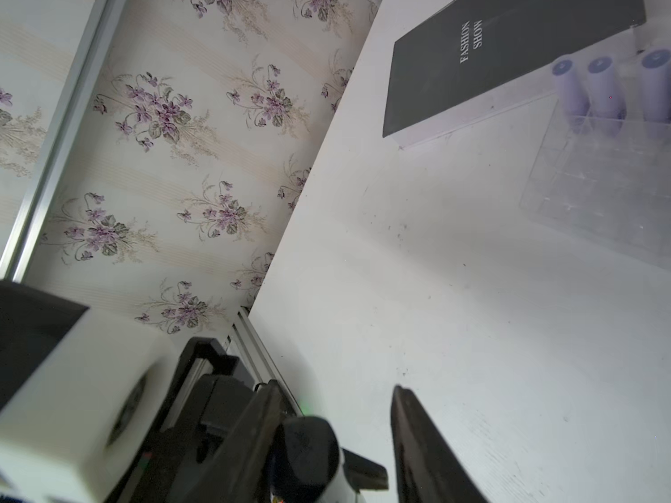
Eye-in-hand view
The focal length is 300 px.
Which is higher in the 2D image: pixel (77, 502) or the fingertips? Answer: the fingertips
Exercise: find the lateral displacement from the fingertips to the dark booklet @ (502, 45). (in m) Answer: 0.188 m to the right
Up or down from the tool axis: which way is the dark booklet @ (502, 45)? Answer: up
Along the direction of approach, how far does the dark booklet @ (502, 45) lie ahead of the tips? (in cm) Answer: 32.4 cm
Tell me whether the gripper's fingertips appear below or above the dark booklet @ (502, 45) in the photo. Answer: below
